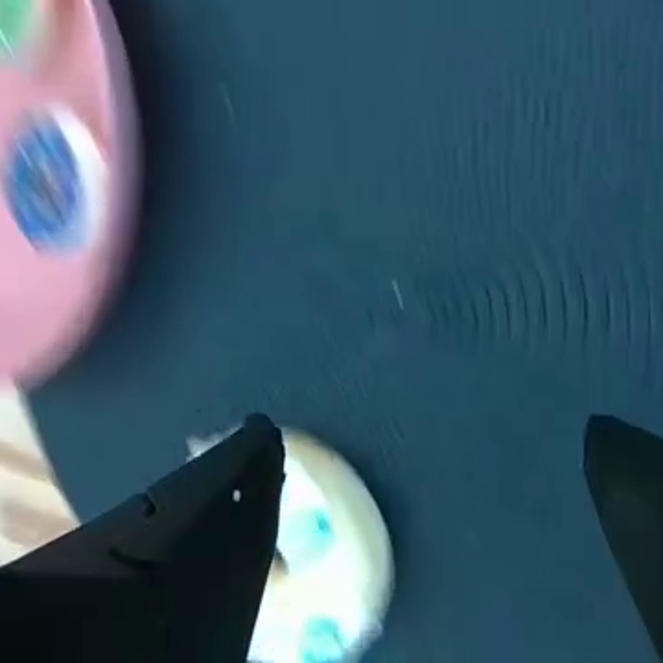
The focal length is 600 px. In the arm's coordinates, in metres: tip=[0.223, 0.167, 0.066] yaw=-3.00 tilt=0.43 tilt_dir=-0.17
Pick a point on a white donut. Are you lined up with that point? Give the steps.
White donut: pixel (314, 542)
Going straight down, the gripper lands at: (518, 342)
Error right in the picture ≈ -0.055 m
Error up in the picture ≈ -0.065 m
Picture right, in the arm's axes = (cos(yaw), sin(yaw)) = (cos(-3.00), sin(-3.00)) = (-0.990, -0.141)
Picture up, in the arm's axes = (-sin(yaw), cos(yaw)) = (0.141, -0.990)
Move = error right × picture right + error up × picture up = -0.055 × (-0.990, -0.141) + (-0.065) × (0.141, -0.990) = (0.045, 0.072) m
Goal = tip + move = (0.223, 0.167) + (0.045, 0.072) = (0.268, 0.239) m
Length of the move = √(0.045² + 0.072²) = 0.085 m
Lined up (within 0.02 m)? 0.085 ≥ 0.02, so no
